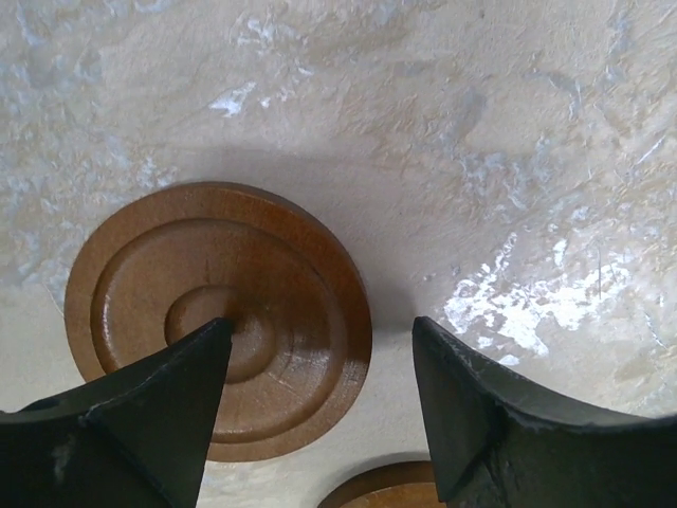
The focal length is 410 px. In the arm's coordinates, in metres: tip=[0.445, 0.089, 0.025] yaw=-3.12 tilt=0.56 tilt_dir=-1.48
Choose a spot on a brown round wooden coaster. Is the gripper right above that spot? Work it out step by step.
Brown round wooden coaster: at (405, 484)
Going straight down, the gripper lands at: (321, 326)
Error right in the picture ≈ 0.033 m
Error up in the picture ≈ -0.071 m
Picture right, in the arm's axes = (cos(yaw), sin(yaw)) = (cos(-3.12), sin(-3.12)) = (-1.000, -0.022)
Picture up, in the arm's axes = (-sin(yaw), cos(yaw)) = (0.022, -1.000)
Move = error right × picture right + error up × picture up = 0.033 × (-1.000, -0.022) + (-0.071) × (0.022, -1.000) = (-0.035, 0.070) m
Goal = tip + move = (0.445, 0.089) + (-0.035, 0.070) = (0.410, 0.159) m
Length of the move = √((-0.035)² + 0.070²) = 0.078 m
Lined up (within 0.02 m)? 0.078 ≥ 0.02, so no
